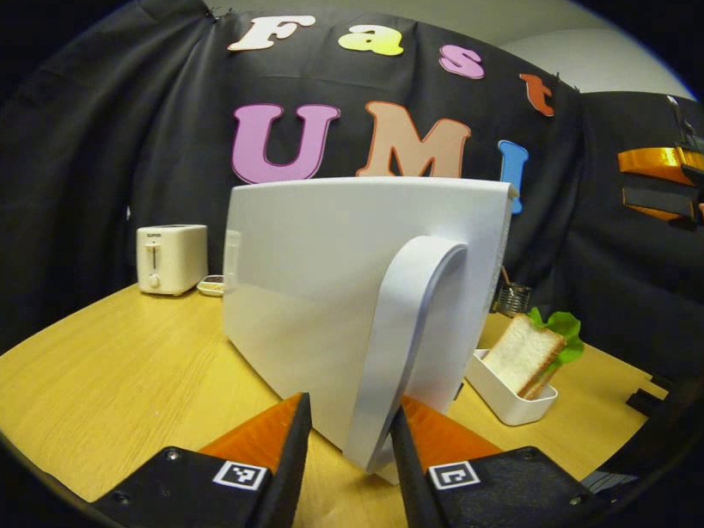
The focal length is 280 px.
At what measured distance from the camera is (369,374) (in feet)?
0.397

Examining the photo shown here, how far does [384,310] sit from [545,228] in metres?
1.036

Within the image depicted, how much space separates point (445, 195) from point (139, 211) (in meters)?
0.854

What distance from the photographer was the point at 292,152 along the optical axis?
69.3 cm

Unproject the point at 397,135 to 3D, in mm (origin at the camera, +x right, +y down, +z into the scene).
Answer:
(127, -409, 686)

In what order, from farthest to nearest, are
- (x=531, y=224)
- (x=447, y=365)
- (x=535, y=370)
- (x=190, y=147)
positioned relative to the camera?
(x=531, y=224)
(x=190, y=147)
(x=535, y=370)
(x=447, y=365)

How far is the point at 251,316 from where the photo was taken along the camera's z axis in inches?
10.52

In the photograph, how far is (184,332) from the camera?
36.0cm

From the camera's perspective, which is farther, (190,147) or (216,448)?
(190,147)

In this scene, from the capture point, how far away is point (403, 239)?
5.35 inches

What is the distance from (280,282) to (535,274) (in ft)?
3.311

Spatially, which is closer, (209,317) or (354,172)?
(209,317)

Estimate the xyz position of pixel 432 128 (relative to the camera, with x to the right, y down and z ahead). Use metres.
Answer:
(0.237, -0.456, 0.697)

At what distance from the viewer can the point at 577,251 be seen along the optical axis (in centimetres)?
81.9

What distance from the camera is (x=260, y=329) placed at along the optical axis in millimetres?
249

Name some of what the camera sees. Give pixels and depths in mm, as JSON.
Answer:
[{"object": "microwave door", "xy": [350, 307], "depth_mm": 159}, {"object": "white door handle", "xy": [401, 350], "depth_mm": 109}]

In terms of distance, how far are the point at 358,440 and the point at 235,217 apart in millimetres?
290

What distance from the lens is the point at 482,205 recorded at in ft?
0.360
